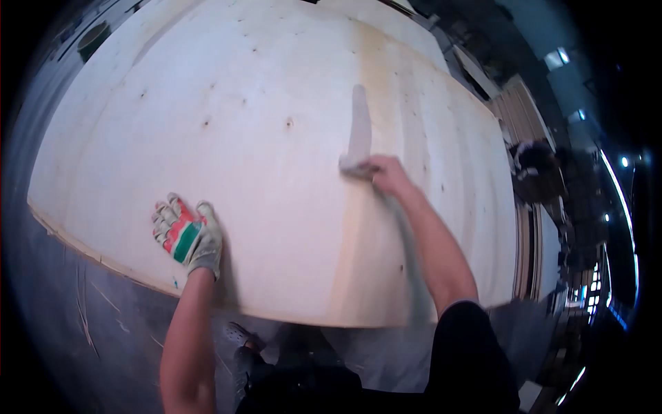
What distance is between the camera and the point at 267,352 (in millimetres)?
1074

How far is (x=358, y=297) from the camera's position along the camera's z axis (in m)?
0.49

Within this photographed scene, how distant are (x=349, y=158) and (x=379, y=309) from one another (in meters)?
0.41

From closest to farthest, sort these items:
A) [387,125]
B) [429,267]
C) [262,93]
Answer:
[429,267] < [262,93] < [387,125]

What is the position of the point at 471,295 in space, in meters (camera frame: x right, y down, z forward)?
(0.255, 0.156, 0.285)

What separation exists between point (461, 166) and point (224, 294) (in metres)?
0.93

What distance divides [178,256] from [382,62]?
0.96 metres

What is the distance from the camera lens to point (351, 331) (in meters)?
1.38

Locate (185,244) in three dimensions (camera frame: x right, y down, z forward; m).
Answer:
(-0.280, 0.074, 0.346)

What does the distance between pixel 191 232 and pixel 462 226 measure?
0.86 m

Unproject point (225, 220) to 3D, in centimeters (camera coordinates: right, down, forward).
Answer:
(-21.8, 2.8, 42.1)

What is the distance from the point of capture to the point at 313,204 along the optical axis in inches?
18.90

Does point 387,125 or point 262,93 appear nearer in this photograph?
point 262,93

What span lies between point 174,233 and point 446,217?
805 mm

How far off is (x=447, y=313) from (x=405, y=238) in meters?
0.32

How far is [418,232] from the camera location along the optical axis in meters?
0.38

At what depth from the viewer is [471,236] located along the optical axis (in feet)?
2.39

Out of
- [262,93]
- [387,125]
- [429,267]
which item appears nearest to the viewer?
[429,267]

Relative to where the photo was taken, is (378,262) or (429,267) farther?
(378,262)

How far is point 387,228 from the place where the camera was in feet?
1.81

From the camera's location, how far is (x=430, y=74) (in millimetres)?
832

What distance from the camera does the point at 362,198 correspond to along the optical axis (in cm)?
53.3
